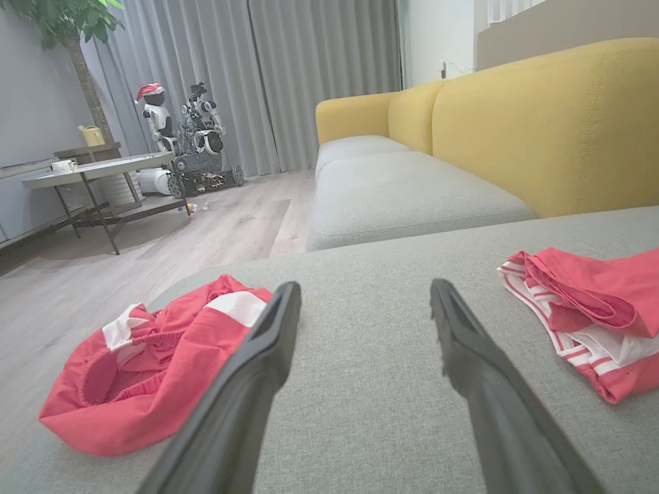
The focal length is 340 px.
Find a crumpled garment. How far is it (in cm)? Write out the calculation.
Position in the image: (150, 364)
Opposite edges: (82, 452), (200, 287)
Size in the image = sqrt((200 - 82)^2 + (452 - 287)^2) = 203 px
Real size ≈ 21.4 cm
Depth = focal length * real size / size in the image = 340 * 21.4 / 203 = 35.8 cm
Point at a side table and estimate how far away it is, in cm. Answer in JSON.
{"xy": [96, 168], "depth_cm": 171.0}
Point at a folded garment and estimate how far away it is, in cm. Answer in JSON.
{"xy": [644, 316], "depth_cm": 26.4}
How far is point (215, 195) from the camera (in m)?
3.017
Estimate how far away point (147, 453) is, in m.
0.260
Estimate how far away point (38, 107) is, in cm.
237.6
